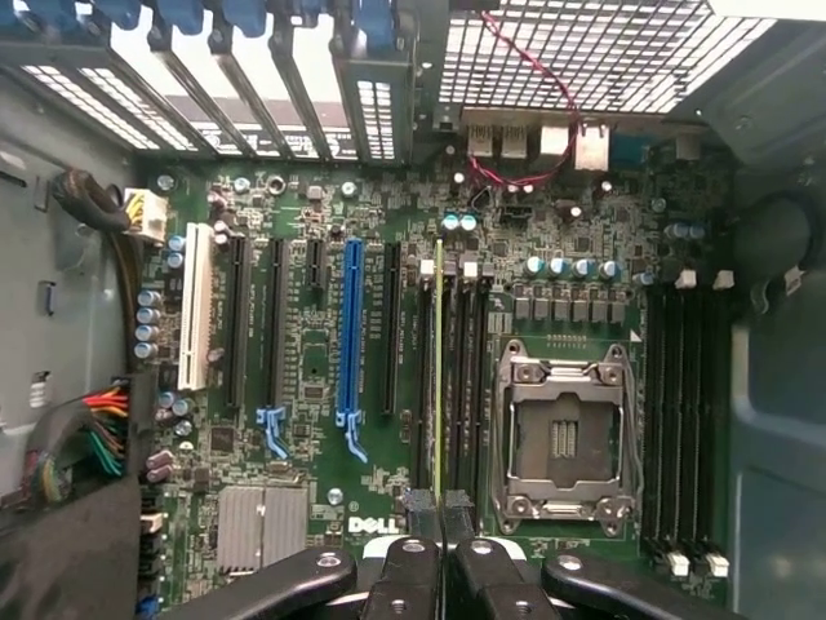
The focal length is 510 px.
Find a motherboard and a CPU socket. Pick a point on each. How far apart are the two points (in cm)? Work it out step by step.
Motherboard: pixel (363, 336), depth ≈ 27.6 cm
CPU socket: pixel (563, 444), depth ≈ 27.2 cm
Offset across the image ≈ 12.2 cm
Depth offset = 27.6 - 27.2 = 0.4 cm
Total distance = √(offset across the image² + depth offset²) = √(12.2² + 0.4²) = 12.2 cm
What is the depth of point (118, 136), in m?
0.247
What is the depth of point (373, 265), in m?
0.277
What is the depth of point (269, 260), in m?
0.267
